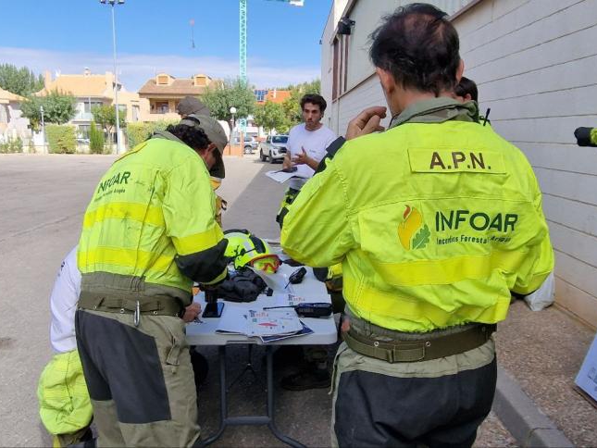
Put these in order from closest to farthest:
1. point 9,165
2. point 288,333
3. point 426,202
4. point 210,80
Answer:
point 426,202
point 288,333
point 9,165
point 210,80

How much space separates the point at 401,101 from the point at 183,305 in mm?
1393

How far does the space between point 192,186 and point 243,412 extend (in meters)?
1.76

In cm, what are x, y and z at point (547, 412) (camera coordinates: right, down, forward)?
(147, 112, 291)

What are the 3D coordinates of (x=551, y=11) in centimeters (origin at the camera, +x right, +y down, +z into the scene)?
(233, -196, 453)

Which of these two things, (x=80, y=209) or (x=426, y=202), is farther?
(x=80, y=209)

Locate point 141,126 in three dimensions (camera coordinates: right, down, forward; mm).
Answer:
(-15057, -9344, 45762)

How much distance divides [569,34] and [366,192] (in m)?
3.99

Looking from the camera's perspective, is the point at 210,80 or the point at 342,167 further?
the point at 210,80

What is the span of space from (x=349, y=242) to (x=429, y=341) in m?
0.37

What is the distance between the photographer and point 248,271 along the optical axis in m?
3.52

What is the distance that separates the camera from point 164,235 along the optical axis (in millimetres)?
2105

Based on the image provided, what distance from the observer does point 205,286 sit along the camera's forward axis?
2731 mm

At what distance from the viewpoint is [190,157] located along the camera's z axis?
2.18 metres

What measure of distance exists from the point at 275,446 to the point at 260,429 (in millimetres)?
204

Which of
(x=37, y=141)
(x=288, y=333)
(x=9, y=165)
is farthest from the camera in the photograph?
(x=37, y=141)

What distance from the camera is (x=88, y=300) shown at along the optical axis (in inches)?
80.6

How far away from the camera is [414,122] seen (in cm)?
135

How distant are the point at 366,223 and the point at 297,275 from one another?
2336 mm

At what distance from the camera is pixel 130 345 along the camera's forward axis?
6.62ft

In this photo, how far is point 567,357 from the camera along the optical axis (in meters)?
3.60

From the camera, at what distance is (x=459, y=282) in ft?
4.42

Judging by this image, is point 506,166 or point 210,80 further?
point 210,80
